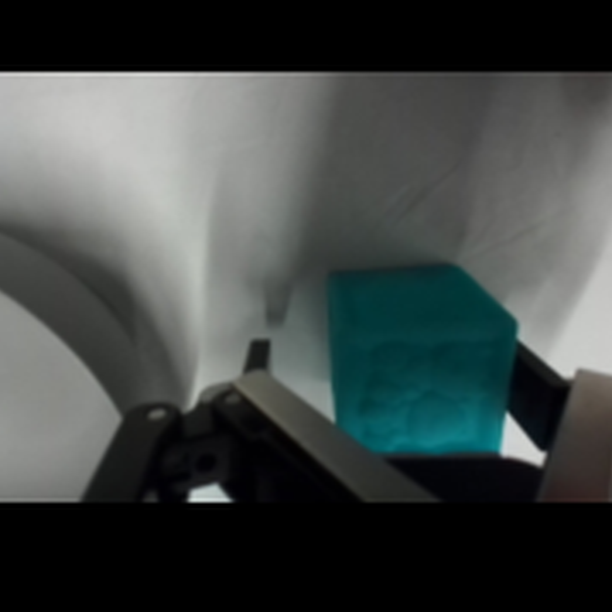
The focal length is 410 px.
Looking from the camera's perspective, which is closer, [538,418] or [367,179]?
[538,418]

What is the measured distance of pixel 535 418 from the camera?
12.4cm

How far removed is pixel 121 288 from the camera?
0.548 feet

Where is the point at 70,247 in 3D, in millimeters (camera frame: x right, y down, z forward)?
(-93, -23, 160)

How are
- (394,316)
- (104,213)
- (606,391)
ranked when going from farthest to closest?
1. (104,213)
2. (394,316)
3. (606,391)

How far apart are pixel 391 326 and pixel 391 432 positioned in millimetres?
38

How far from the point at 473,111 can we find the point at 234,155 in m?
0.086

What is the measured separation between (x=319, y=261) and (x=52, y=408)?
13.9cm

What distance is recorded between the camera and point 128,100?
0.141 m

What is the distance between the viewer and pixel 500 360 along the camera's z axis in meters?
0.131

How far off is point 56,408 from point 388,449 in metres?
0.149

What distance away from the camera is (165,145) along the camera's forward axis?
14.7 cm

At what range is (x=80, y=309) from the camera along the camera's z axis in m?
0.130

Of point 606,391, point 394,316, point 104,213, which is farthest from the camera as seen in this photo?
point 104,213

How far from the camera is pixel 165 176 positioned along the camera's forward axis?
151 mm

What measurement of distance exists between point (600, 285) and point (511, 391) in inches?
2.86

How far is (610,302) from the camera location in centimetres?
17.3

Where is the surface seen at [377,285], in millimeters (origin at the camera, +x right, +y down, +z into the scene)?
(27, -8, 155)

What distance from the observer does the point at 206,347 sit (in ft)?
0.584

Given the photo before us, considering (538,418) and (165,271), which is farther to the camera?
(165,271)

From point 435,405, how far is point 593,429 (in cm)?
5.2

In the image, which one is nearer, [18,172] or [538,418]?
[538,418]

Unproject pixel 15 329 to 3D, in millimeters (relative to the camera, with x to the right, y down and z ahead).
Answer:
(-123, 10, 173)
